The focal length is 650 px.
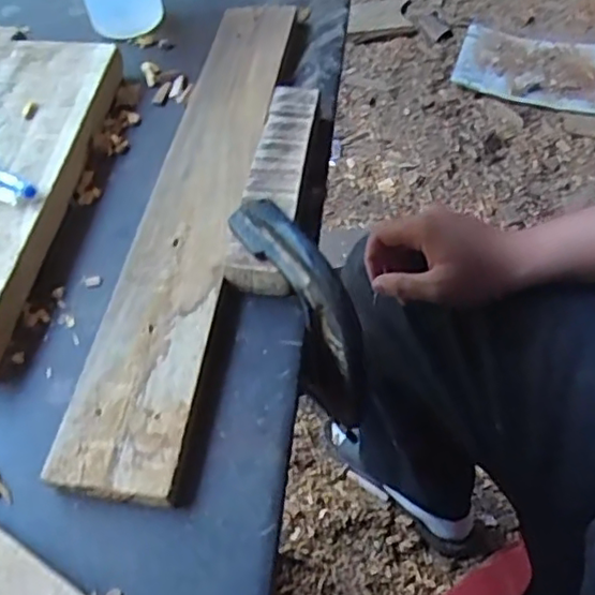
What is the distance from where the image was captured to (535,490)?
43.7 cm

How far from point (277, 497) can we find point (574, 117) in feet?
5.106

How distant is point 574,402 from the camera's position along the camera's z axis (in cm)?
46.8

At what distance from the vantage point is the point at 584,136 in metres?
1.497

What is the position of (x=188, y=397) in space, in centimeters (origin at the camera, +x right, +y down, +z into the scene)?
(-4.2, 3.8, 25.4)

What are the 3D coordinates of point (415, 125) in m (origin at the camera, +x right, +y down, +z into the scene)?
(0.285, -0.415, 1.540)

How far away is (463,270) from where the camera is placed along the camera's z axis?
1.662 ft

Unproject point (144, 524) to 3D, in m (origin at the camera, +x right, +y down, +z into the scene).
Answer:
(-0.054, 0.081, 0.236)

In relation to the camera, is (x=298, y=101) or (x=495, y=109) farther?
(x=495, y=109)

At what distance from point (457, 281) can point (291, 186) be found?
0.811 ft

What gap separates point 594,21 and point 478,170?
74.2 cm

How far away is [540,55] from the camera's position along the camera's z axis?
5.627 feet

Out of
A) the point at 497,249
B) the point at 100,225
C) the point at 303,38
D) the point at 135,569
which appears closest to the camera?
the point at 135,569

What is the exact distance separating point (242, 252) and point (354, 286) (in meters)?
0.372

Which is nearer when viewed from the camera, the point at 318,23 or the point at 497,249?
the point at 318,23

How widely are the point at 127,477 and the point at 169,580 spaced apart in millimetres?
38

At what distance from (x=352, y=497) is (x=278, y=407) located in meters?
0.727

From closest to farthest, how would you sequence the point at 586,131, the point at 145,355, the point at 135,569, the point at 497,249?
the point at 135,569, the point at 145,355, the point at 497,249, the point at 586,131

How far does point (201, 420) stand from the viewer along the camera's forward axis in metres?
0.258

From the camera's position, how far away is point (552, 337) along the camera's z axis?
0.509m

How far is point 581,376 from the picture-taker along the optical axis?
478 mm

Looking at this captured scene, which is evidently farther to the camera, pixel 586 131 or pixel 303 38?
pixel 586 131

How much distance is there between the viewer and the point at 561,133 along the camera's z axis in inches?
59.69
